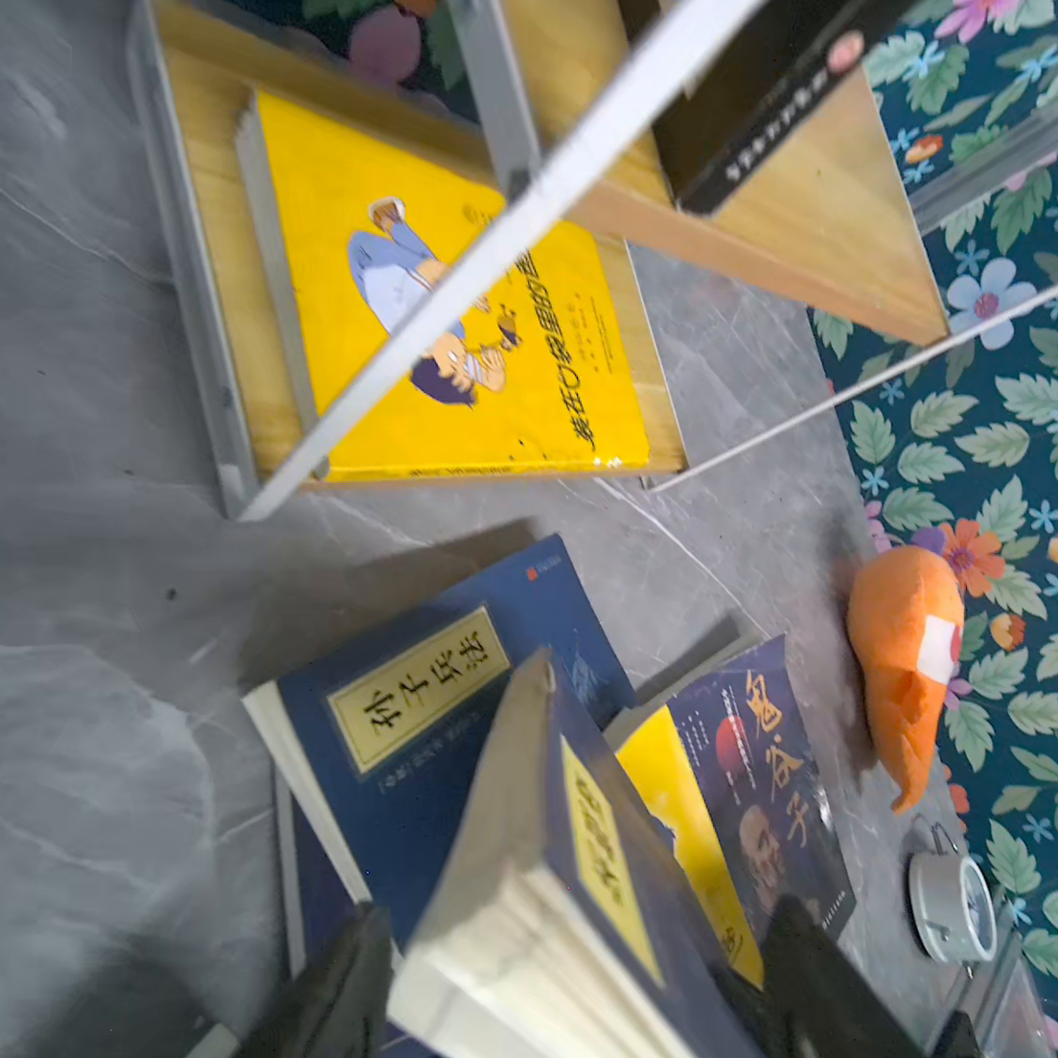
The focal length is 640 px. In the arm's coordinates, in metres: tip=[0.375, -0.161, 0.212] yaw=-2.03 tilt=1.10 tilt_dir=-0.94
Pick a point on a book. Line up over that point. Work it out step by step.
Book: pixel (515, 400)
Going straight down, the gripper lands at: (198, 918)
Gap right in the picture ≈ 0.081 m
Gap up in the picture ≈ 0.218 m
Picture right, in the arm's axes = (cos(yaw), sin(yaw)) = (cos(-2.03), sin(-2.03)) = (-0.443, -0.896)
Picture up, in the arm's axes = (-sin(yaw), cos(yaw)) = (0.896, -0.443)
Move = gap right × picture right + gap up × picture up = 0.081 × (-0.443, -0.896) + 0.218 × (0.896, -0.443) = (0.159, -0.169) m
Goal = tip + move = (0.375, -0.161) + (0.159, -0.169) = (0.534, -0.330) m
Length of the move = √(0.159² + (-0.169)²) = 0.232 m
Lined up already (within 0.02 m)? 0.232 ≥ 0.02, so no
